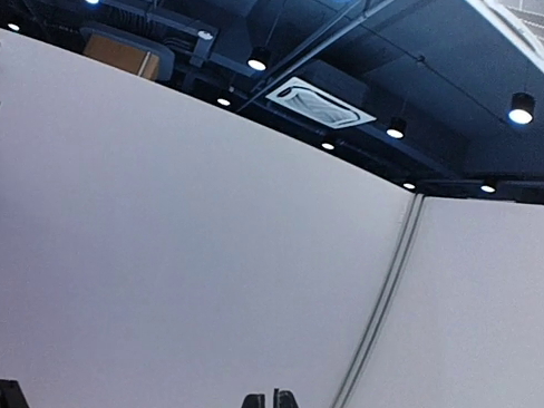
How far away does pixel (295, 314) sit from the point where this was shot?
853 millimetres

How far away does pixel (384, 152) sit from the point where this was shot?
4754 millimetres

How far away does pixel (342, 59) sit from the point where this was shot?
4015 millimetres

